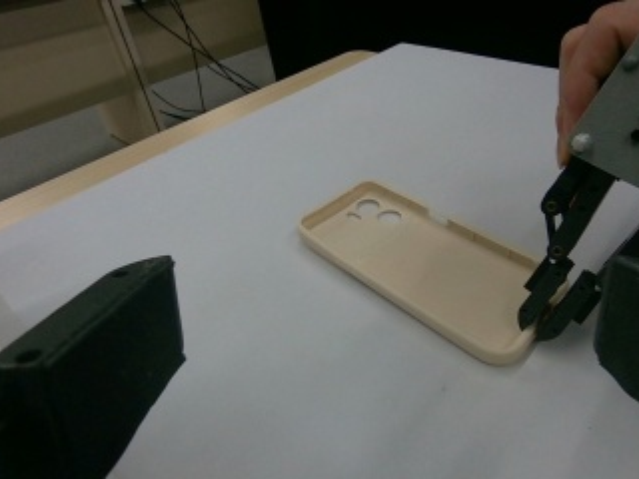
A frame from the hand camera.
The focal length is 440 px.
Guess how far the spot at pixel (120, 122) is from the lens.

The spot at pixel (120, 122) sits about 1.920 m away.

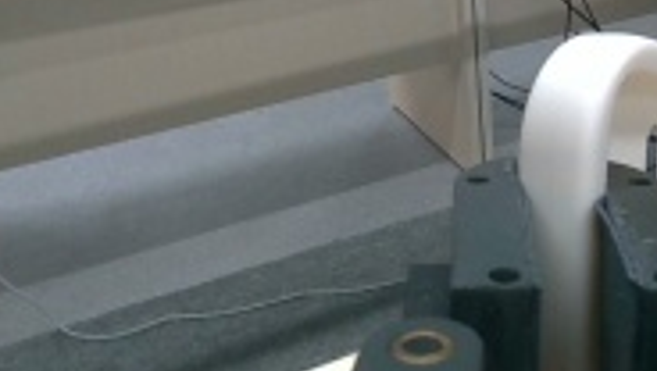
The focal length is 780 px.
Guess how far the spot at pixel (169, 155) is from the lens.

The spot at pixel (169, 155) sits about 2.314 m away.

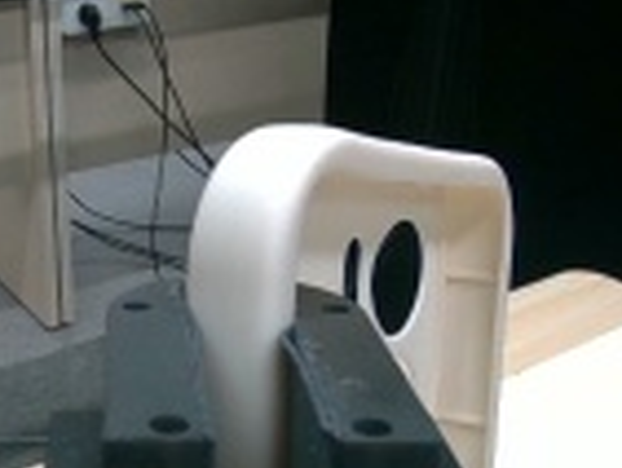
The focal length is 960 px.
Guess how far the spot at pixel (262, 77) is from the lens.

The spot at pixel (262, 77) sits about 1.973 m away.

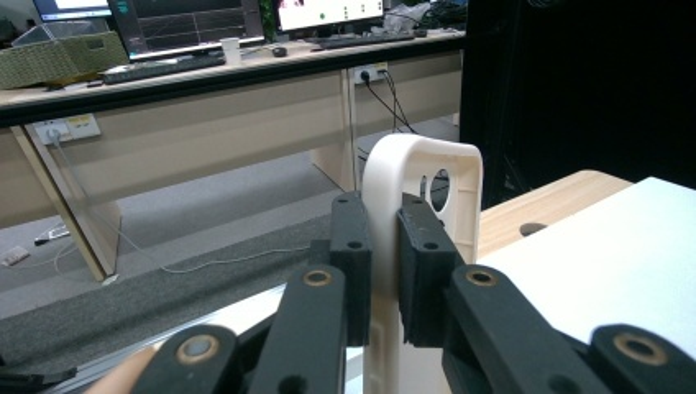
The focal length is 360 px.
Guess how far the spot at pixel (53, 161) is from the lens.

The spot at pixel (53, 161) sits about 1.214 m away.

